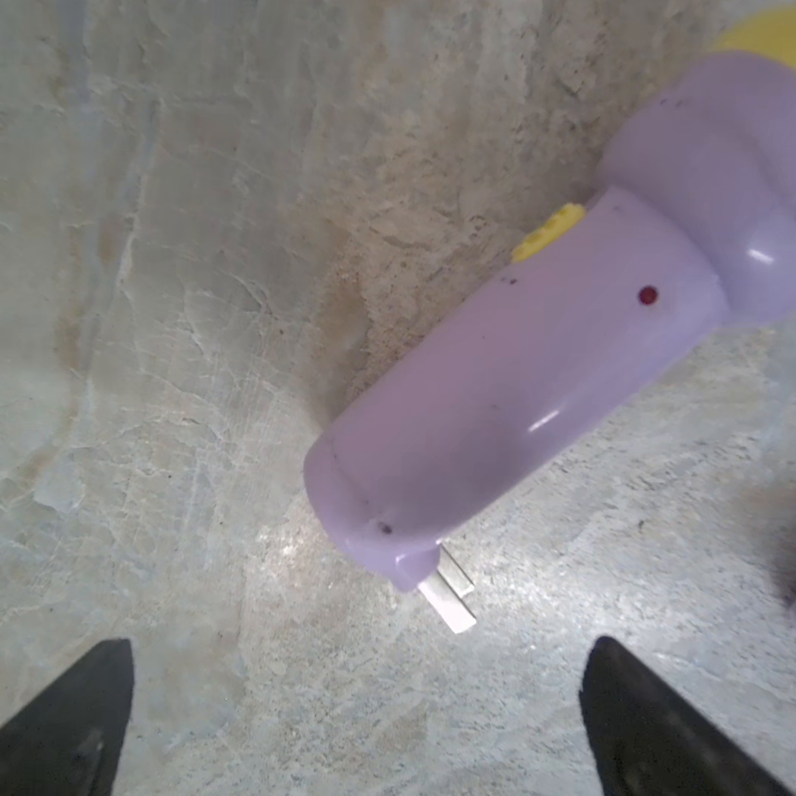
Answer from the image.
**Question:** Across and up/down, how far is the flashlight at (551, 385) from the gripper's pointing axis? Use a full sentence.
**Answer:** To line the gripper up with the flashlight at (551, 385) in its own frame, it should move 38 mm right and 42 mm up.

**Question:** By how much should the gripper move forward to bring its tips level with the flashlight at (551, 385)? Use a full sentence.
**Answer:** Counting only the direction the gripper points, the flashlight at (551, 385) is ahead of the jaw tips by 24 mm.

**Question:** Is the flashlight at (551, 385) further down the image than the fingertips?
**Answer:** No.

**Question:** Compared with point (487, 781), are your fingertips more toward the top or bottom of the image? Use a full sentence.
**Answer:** The fingertips are nearer the top of the image than point (487, 781).

